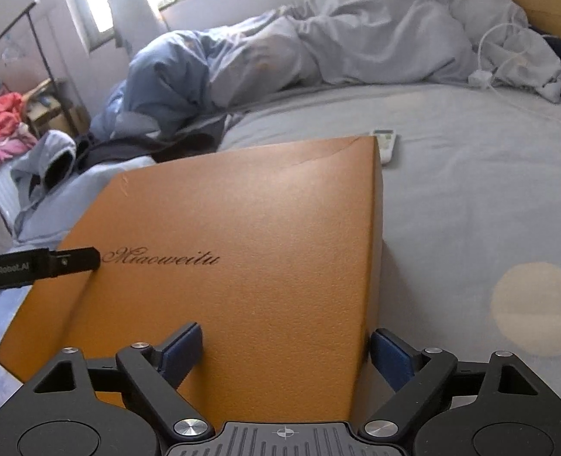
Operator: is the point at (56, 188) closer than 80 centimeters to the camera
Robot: yes
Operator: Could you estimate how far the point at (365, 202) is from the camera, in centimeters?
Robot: ~17.1 centimeters
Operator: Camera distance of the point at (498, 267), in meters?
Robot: ~0.243 meters
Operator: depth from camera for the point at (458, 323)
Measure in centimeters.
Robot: ~21.9 centimeters
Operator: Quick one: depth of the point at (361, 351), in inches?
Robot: ~4.4 inches
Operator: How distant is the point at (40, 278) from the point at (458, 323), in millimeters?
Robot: ~297 millimeters
